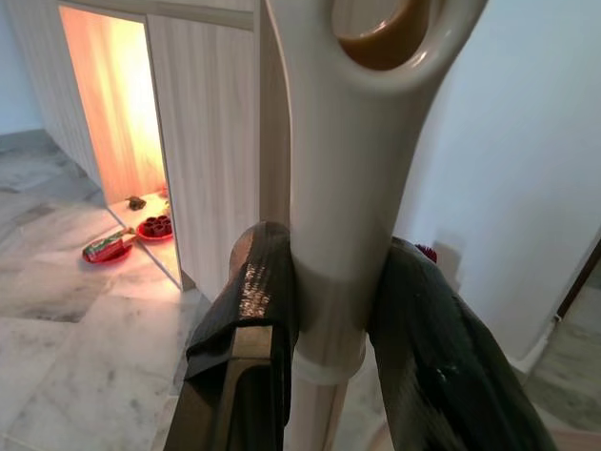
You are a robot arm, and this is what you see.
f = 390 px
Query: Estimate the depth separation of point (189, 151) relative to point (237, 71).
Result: 23.1 cm.
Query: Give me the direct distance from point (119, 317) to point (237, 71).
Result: 84.0 cm.
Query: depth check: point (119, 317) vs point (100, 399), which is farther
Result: Point (119, 317).
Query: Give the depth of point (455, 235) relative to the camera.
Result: 96.3 cm.
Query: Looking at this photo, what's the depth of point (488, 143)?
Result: 84.0 cm.
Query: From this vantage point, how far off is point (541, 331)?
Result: 92.9 cm.
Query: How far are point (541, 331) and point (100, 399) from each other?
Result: 106.5 cm.
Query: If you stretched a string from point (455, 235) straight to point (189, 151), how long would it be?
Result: 67.2 cm.
